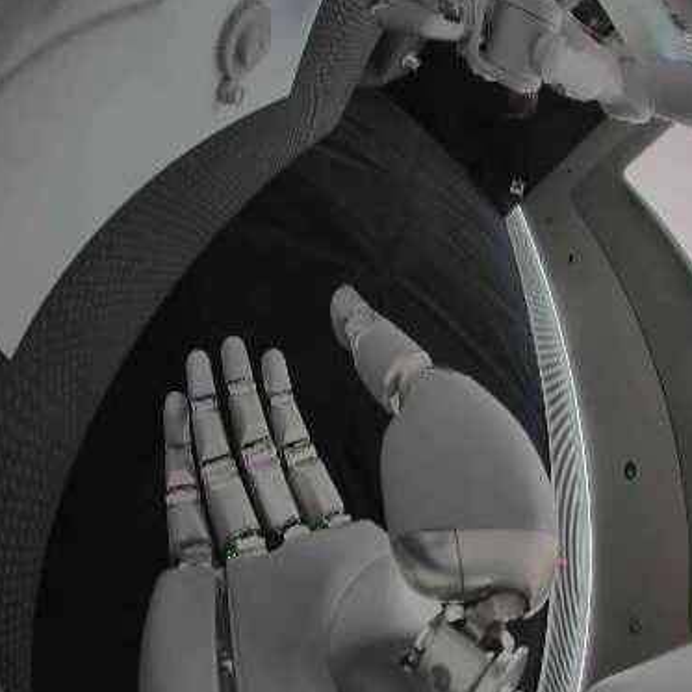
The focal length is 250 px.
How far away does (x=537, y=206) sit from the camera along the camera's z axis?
2184 millimetres

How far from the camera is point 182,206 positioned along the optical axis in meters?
0.21

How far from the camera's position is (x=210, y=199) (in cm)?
25.8

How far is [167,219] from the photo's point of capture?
0.639 feet

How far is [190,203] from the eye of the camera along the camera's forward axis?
0.22 m

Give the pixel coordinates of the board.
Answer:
(82, 121)
